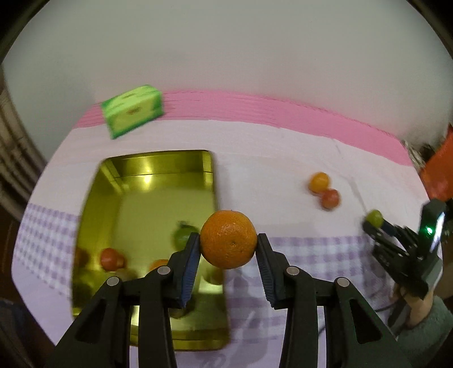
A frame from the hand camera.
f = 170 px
true width of the orange tangerine - 37mm.
more distant: the gold tin box or the orange tangerine - The gold tin box.
